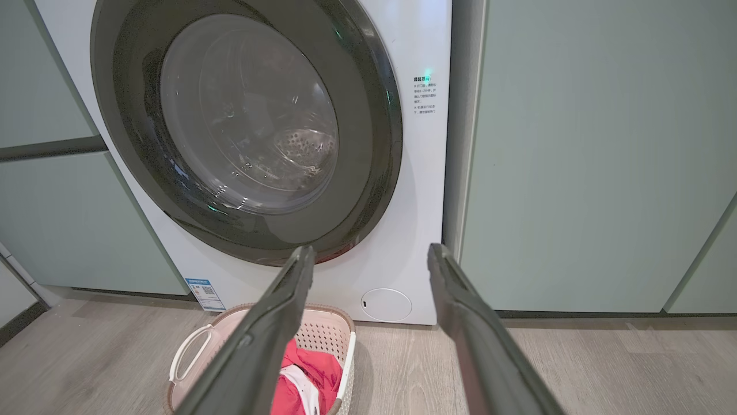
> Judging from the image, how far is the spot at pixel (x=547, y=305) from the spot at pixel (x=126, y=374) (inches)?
Roughly 38 in.
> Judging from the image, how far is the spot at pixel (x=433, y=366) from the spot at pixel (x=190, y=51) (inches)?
Roughly 28 in.
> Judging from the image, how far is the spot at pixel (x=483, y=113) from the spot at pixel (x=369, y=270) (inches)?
Roughly 14 in.
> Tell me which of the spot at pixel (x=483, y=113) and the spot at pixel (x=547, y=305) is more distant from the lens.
The spot at pixel (x=547, y=305), by depth.
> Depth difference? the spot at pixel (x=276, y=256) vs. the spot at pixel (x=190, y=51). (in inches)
It's 5 in deeper.
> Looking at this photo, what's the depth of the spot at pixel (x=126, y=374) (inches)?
Approximately 25 in.
